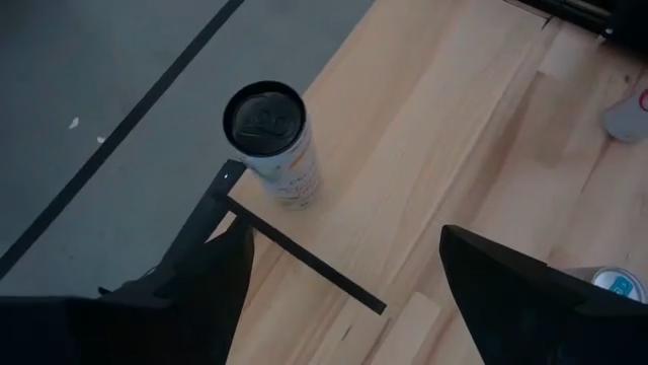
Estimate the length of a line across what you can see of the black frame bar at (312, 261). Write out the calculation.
Actual span: about 20.7 cm
Opposite edges: (214, 194), (383, 310)
Span in the image = sqrt((383 - 214)^2 + (310 - 194)^2) = 205 px
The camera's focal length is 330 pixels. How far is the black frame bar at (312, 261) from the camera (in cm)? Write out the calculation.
Depth = focal length * actual span / span in the image = 330 * 20.7 / 205 = 33.3 cm
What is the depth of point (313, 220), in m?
0.346
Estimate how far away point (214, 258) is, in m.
0.078
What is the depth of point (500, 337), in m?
0.078
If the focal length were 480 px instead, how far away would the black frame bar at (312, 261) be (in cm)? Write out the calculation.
Depth = focal length * actual span / span in the image = 480 * 20.7 / 205 = 48.5 cm
